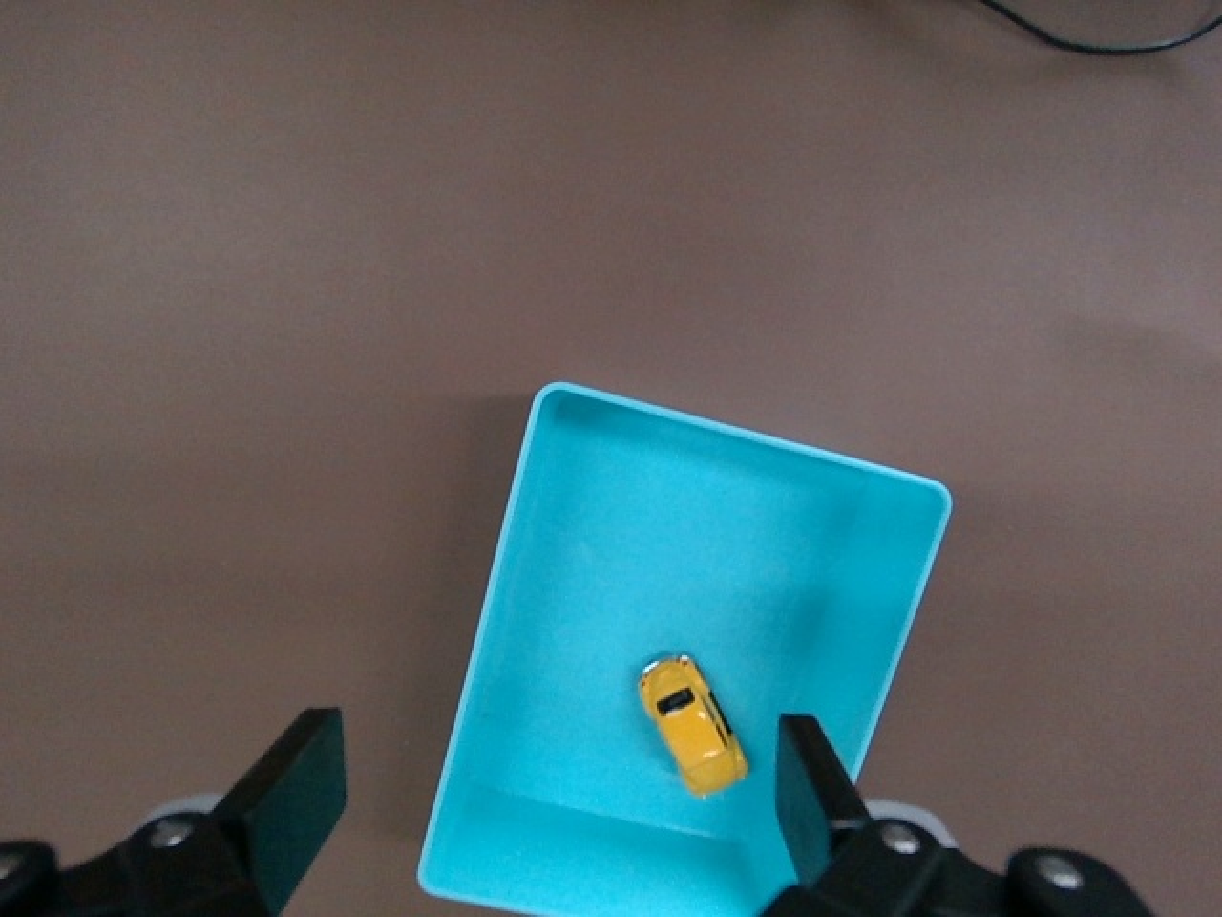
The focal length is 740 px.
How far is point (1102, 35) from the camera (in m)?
0.472
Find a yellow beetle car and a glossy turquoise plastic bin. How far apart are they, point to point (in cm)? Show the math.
Yellow beetle car: pixel (676, 696), depth ≈ 50.3 cm
Glossy turquoise plastic bin: pixel (663, 530), depth ≈ 51.4 cm
Difference across the image ≈ 11.3 cm
Depth difference = 51.4 - 50.3 = 1.1 cm
Straight-line distance = sqrt(difference across the image^2 + depth difference^2) = sqrt(11.3^2 + 1.1^2) = 11.4 cm
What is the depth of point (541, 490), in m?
0.506
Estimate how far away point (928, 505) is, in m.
0.440
